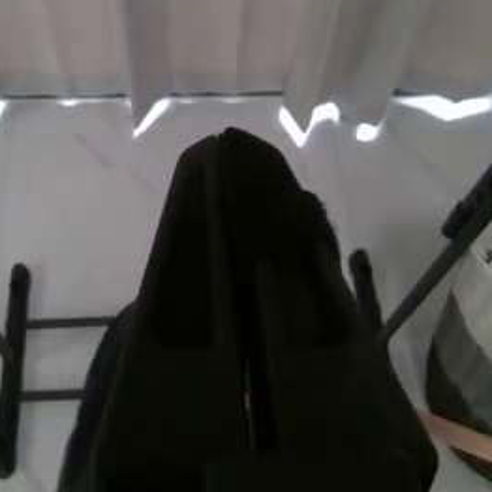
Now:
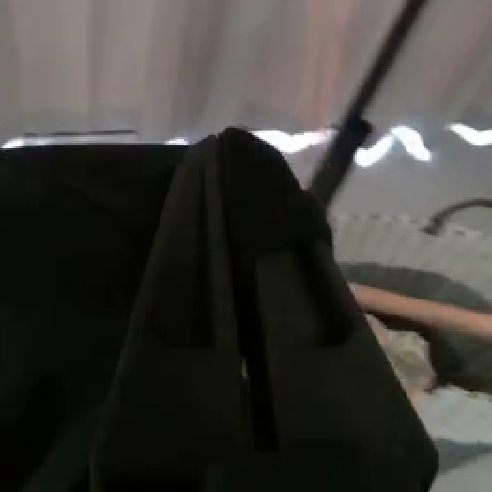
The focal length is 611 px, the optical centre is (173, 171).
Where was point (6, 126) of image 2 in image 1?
[154, 86]
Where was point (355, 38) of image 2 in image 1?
out of view
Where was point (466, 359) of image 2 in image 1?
out of view
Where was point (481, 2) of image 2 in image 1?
out of view
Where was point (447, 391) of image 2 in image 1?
out of view
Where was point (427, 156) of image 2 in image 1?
out of view
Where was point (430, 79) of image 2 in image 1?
out of view
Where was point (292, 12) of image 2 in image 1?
out of view
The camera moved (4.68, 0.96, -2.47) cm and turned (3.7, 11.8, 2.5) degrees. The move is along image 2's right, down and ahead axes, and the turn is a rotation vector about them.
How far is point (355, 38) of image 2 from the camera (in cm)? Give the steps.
Same point in image 1: out of view, so can't triangulate
Estimated depth ≈ 139.4 cm
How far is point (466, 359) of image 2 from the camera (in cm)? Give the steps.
Same point in image 1: out of view, so can't triangulate
Estimated depth ≈ 117.4 cm
